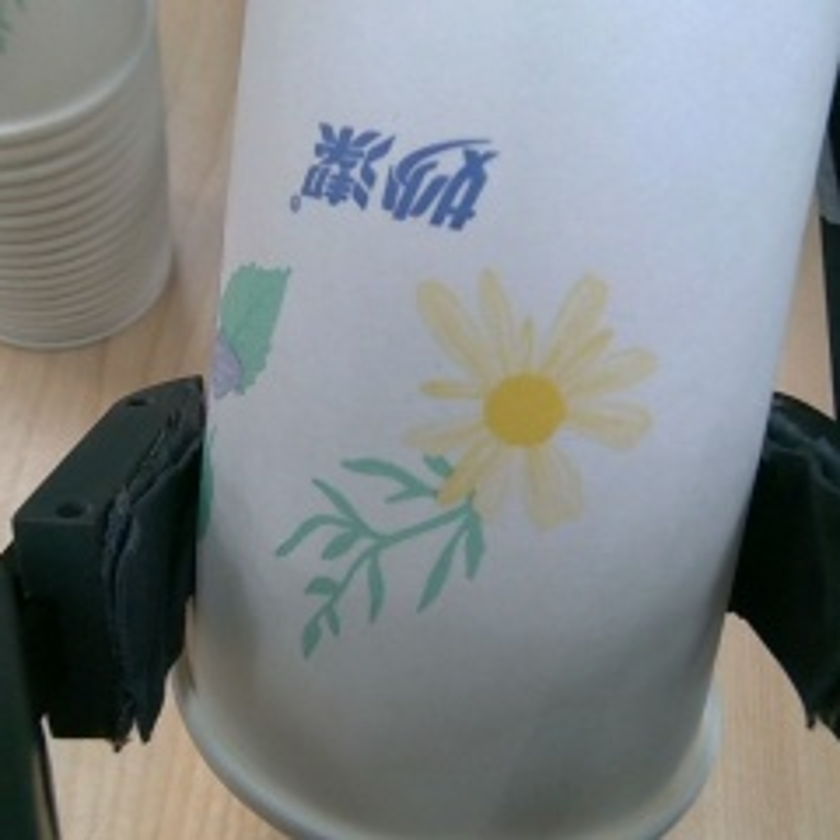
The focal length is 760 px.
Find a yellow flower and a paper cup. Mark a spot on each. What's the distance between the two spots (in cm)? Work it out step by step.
Yellow flower: at (537, 383), depth ≈ 6.7 cm
Paper cup: at (519, 183), depth ≈ 6.2 cm
Offset in the image plane ≈ 1.6 cm
Depth offset = 6.7 − 6.2 = 0.5 cm
Straight-line distance = √(offset in the image plane² + depth offset²) = √(1.6² + 0.5²) = 1.7 cm
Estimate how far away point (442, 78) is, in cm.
6.1
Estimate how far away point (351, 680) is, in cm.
7.6
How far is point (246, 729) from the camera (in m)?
0.084
